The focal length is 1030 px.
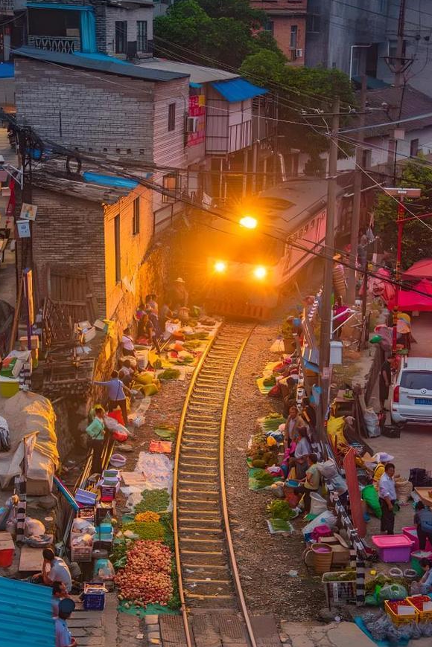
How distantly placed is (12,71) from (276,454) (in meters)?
29.7

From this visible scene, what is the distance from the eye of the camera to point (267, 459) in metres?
20.9

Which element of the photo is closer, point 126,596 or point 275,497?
point 126,596

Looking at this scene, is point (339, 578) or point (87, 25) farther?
point (87, 25)

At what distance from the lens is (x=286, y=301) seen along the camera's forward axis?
34954 mm

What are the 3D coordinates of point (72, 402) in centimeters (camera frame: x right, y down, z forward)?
(-298, 165, 2134)

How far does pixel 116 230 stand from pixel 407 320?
8776mm

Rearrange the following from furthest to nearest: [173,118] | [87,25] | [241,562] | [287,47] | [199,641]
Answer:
[287,47] > [87,25] > [173,118] > [241,562] > [199,641]

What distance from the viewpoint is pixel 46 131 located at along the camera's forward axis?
32421 millimetres

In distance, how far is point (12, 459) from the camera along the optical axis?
55.8 feet

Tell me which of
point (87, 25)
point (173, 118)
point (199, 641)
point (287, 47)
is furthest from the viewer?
point (287, 47)

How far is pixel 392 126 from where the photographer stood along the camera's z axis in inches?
2061

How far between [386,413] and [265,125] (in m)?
27.5

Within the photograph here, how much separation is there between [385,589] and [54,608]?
4.99 metres

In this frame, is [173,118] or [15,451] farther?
[173,118]

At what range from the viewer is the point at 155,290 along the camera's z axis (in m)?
32.1

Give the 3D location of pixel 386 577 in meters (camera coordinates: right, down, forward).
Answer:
(2.58, 3.85, 15.52)

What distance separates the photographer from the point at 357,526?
17146 millimetres

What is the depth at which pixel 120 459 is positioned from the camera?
20444 millimetres

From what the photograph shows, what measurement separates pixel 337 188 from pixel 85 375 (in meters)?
22.2

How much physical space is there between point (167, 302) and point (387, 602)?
19.3m

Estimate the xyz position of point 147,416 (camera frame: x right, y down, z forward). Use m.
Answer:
(-1.55, 2.13, 23.36)

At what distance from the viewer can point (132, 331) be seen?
27.8 metres
